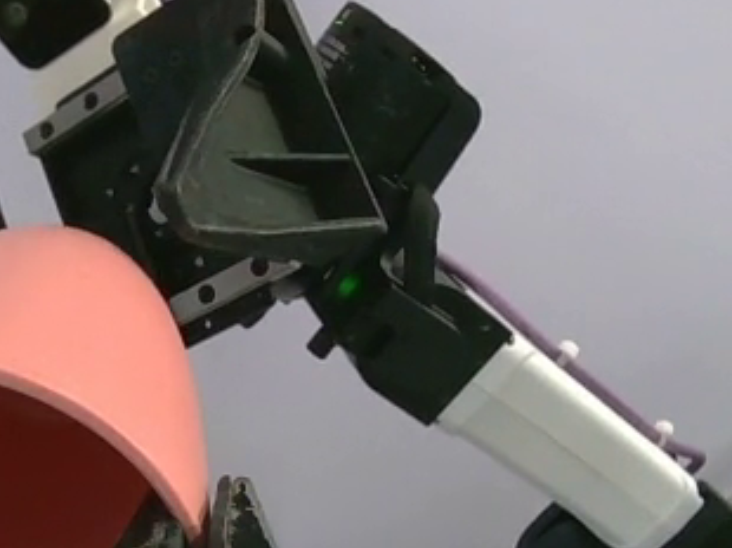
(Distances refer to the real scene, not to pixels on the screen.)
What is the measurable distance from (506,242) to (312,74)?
548 mm

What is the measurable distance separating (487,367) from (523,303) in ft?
1.334

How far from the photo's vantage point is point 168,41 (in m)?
0.291

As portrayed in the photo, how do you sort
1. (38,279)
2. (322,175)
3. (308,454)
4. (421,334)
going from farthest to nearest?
1. (308,454)
2. (421,334)
3. (322,175)
4. (38,279)

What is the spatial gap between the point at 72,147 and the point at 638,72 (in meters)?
0.580

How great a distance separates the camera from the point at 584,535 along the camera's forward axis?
529mm

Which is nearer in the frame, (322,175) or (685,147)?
(322,175)

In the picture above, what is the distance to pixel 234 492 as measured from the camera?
0.130 metres

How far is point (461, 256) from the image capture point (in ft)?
2.619

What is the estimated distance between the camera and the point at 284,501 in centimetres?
84.2

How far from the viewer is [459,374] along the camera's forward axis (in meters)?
0.413

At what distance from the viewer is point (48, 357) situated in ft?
0.372

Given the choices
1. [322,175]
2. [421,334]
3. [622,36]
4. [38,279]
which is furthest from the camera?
[622,36]

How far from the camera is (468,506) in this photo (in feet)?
2.850

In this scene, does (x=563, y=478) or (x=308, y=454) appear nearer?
(x=563, y=478)

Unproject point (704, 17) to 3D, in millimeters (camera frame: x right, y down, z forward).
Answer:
(267, -203, 781)

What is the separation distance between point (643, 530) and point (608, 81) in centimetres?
41.2

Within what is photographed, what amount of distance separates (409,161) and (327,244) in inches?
5.24

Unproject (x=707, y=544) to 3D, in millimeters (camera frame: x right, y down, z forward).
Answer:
(179, 143, 497)

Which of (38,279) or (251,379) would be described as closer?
(38,279)

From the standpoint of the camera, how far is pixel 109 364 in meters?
0.125

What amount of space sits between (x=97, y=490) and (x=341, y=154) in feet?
0.402

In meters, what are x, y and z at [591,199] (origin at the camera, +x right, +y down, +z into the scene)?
(0.187, -0.061, 0.804)
